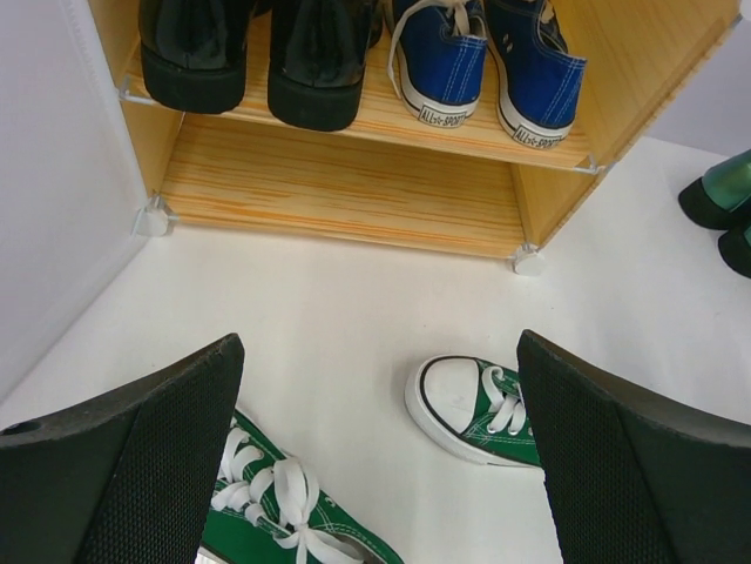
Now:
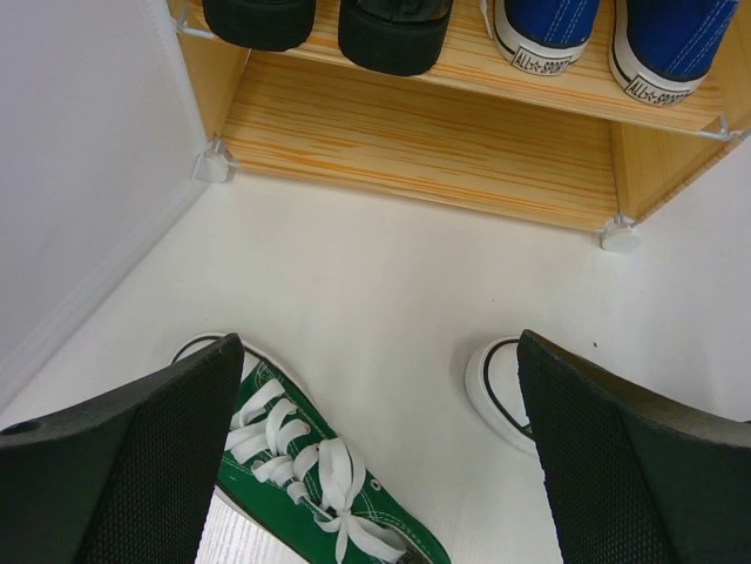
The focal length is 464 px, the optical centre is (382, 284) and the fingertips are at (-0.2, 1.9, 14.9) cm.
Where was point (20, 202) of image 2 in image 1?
out of view
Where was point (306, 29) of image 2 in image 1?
[239, 95]
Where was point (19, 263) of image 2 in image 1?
out of view
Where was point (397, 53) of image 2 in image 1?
[320, 112]
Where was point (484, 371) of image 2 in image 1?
[420, 387]
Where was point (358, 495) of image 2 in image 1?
[314, 509]
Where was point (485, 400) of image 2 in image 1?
[424, 413]
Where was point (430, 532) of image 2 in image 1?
[382, 540]
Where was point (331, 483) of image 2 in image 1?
[288, 500]
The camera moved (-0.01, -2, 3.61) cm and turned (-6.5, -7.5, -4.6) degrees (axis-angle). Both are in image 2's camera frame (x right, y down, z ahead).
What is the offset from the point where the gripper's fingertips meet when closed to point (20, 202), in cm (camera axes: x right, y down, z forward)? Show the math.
In image 1: out of view, so can't triangulate
Depth by eye ≈ 26.1 cm
Right of the camera ≈ -20.7 cm
Down from the camera ≈ -4.7 cm
Offset = (right, down, depth) − fingertips = (-20.7, -4.7, 26.1) − (-0.2, 1.9, 14.9) = (-20.5, -6.6, 11.2) cm
Between the fingers? no
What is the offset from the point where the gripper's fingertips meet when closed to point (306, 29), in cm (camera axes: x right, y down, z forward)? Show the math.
In image 1: (239, 95)
Lens distortion: small
With the camera's turn undone = (239, 95) rotated by (6.5, 7.5, 4.6) degrees = (315, 28)
Shift in x = 315 − 306 = 9 px, too small to triangulate
Depth by eye ≈ 30.6 cm
Right of the camera ≈ -5.0 cm
Down from the camera ≈ -17.0 cm
Offset = (right, down, depth) − fingertips = (-5.0, -17.0, 30.6) − (-0.2, 1.9, 14.9) = (-4.8, -18.9, 15.7) cm
Between the fingers? no
